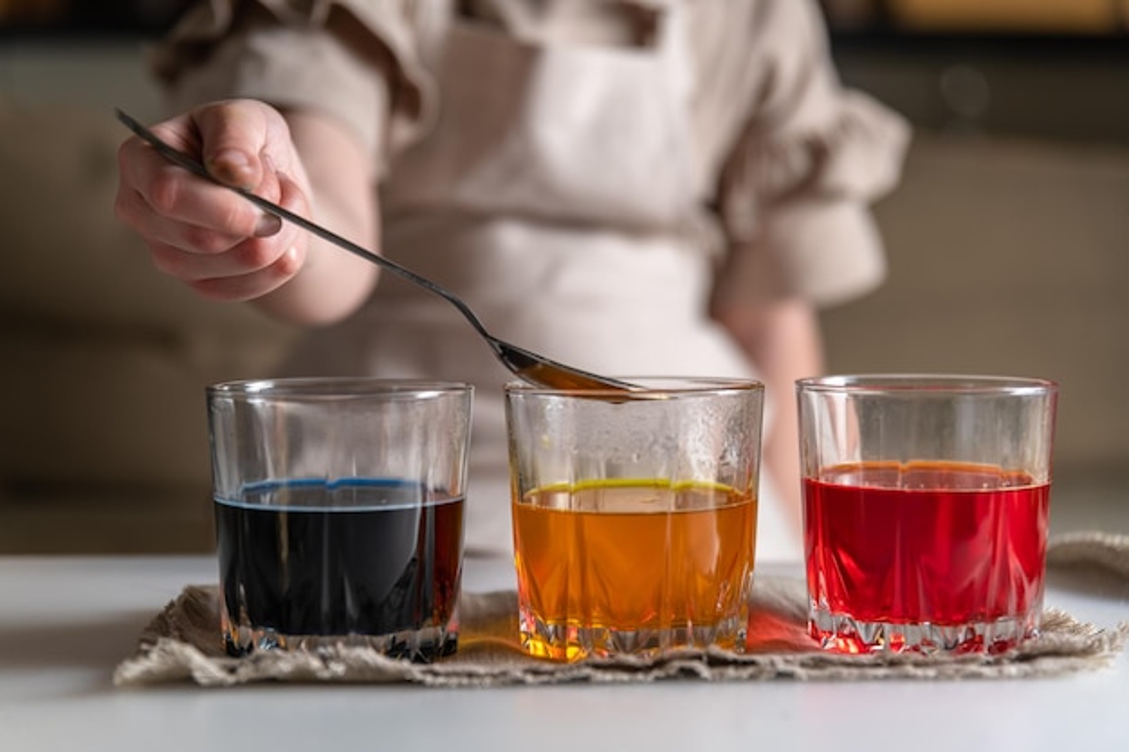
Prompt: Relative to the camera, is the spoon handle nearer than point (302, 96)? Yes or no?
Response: yes

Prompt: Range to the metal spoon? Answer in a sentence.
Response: The estimated depth of the metal spoon from the camera is 65.9 centimeters.

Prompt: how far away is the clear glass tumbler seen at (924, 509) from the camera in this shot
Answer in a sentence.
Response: Judging by eye, the clear glass tumbler seen at (924, 509) is 60.9 centimeters from the camera.

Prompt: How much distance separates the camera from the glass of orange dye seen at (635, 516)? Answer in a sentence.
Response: Judging by eye, the glass of orange dye seen at (635, 516) is 60.2 centimeters from the camera.

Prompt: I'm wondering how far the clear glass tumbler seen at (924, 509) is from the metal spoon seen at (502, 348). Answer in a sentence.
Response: The direct distance between the metal spoon seen at (502, 348) and the clear glass tumbler seen at (924, 509) works out to 14.6 centimeters.

